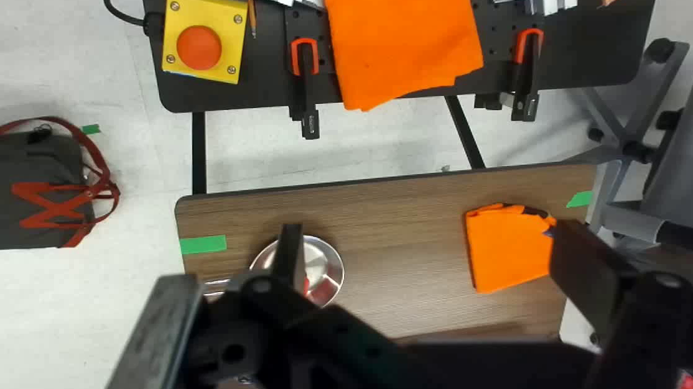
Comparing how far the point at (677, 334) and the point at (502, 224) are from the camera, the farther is the point at (502, 224).
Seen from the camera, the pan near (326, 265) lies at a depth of 68.2 centimeters.
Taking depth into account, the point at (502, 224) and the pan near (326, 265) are 27.7 centimeters apart.
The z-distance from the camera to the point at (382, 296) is 73.1 centimeters.
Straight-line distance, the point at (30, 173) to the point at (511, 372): 125.8 centimeters.
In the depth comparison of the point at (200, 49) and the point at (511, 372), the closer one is the point at (511, 372).
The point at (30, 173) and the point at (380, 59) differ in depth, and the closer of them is the point at (380, 59).
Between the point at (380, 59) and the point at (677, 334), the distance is 45.6 centimeters.
